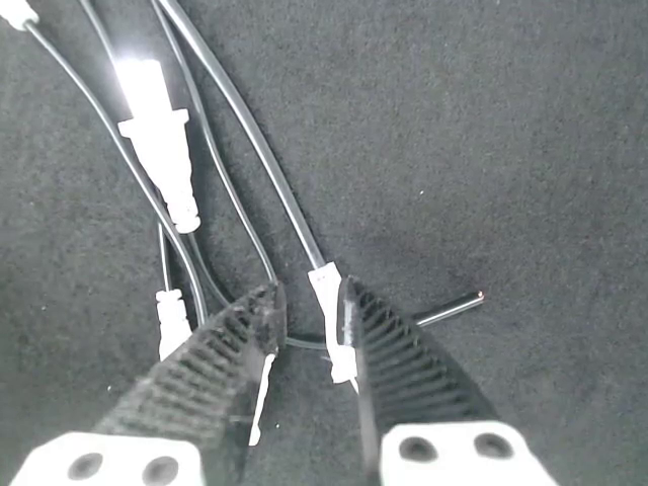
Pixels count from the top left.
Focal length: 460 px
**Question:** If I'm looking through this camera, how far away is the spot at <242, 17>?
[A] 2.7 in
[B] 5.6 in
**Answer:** B

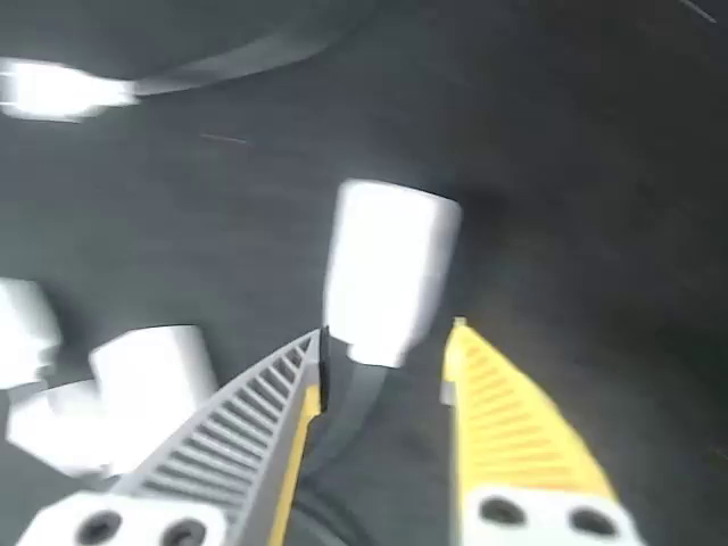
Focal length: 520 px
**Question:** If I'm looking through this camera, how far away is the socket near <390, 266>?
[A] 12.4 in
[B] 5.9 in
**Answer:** B

